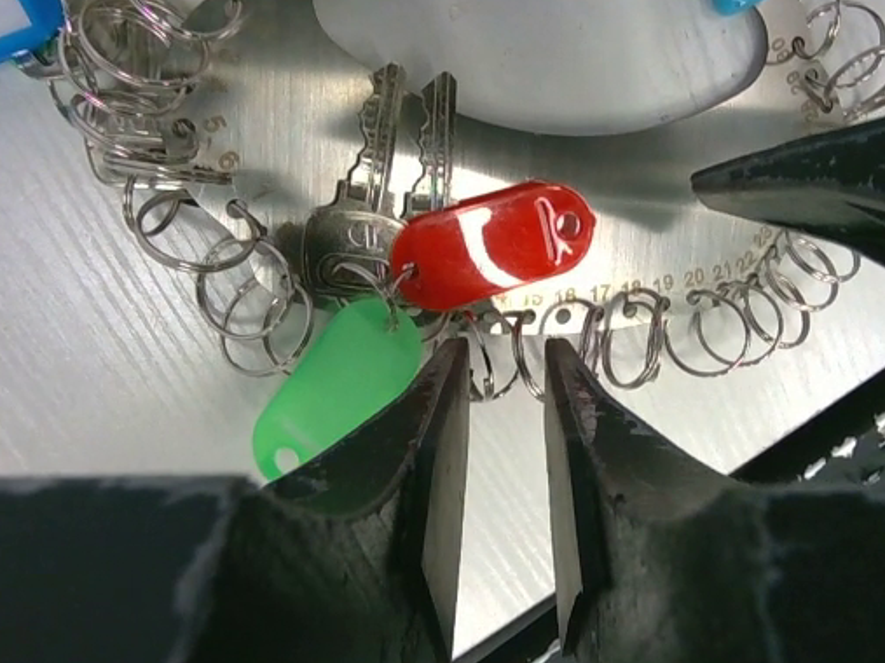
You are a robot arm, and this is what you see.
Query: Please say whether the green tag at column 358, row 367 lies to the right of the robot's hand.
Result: no
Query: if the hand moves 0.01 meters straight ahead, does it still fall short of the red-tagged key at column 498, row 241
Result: yes
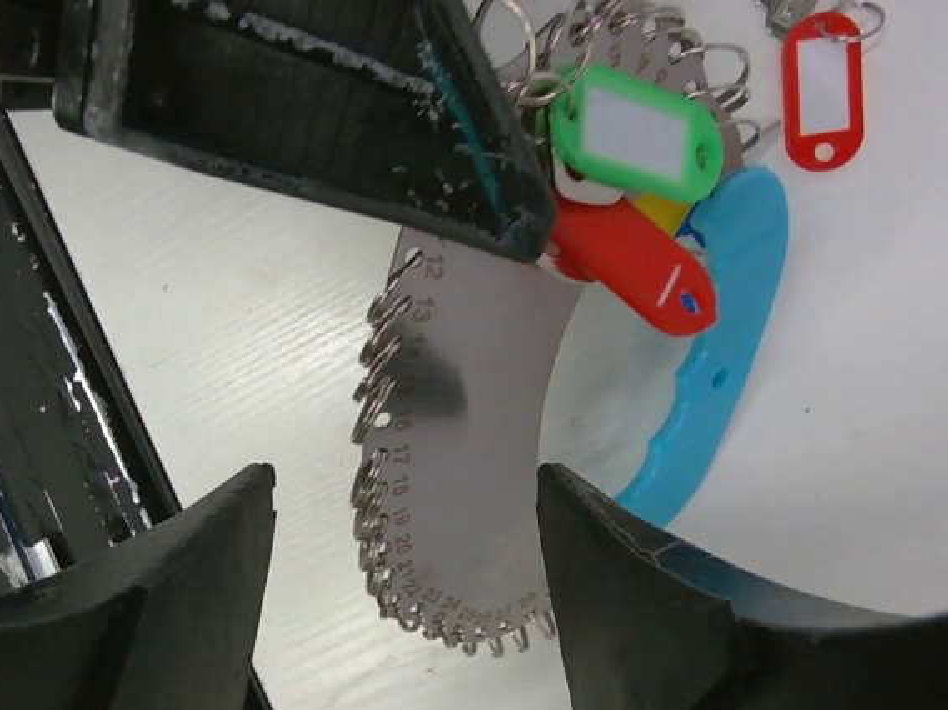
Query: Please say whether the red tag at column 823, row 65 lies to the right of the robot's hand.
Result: yes
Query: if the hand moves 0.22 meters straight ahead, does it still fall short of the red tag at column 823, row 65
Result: no
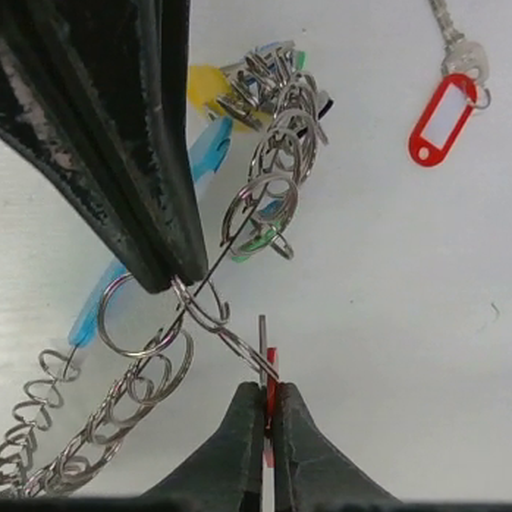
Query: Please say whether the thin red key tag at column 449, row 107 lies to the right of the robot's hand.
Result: yes
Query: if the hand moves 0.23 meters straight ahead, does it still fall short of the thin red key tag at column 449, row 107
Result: no
